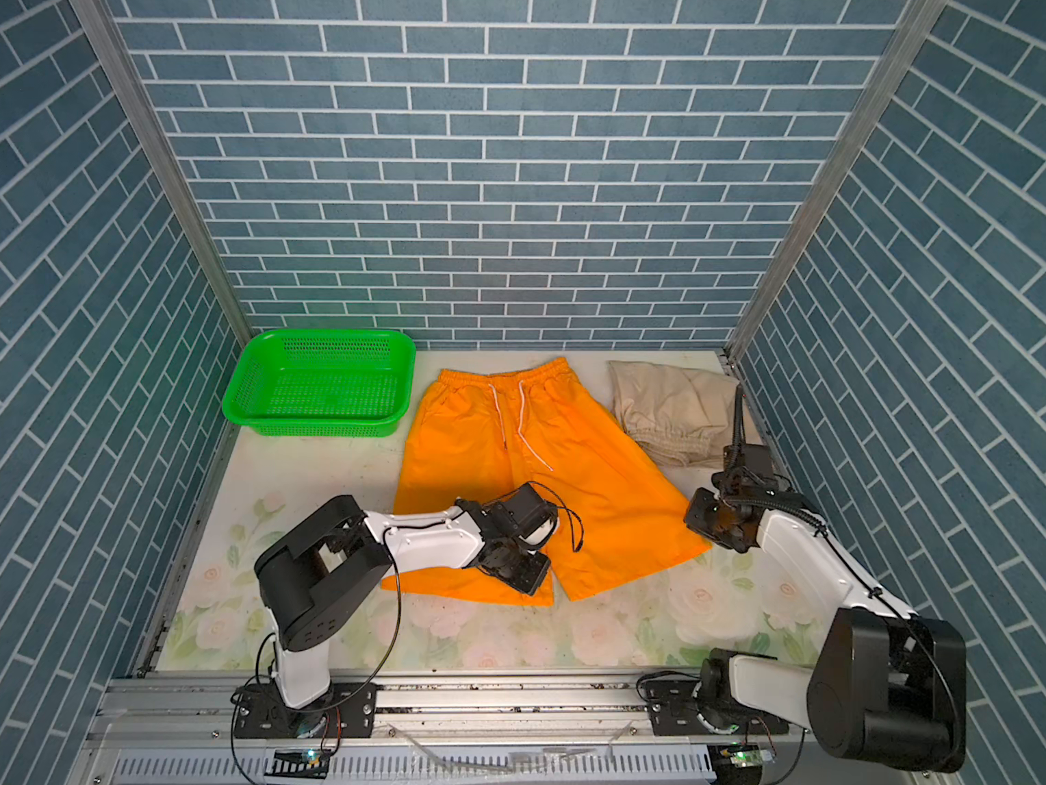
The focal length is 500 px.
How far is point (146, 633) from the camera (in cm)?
86.9
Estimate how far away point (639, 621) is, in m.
0.84
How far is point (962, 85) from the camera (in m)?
0.70
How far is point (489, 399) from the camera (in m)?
1.13
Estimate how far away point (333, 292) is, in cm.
115.9
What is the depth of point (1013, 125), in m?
0.62
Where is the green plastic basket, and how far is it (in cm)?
(295, 383), 118.2 cm
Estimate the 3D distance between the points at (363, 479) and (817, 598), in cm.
77.1
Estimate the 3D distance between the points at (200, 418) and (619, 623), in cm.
90.7
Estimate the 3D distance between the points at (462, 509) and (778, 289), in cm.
91.4
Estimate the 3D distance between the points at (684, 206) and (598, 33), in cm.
36.7
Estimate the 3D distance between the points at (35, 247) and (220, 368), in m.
0.51
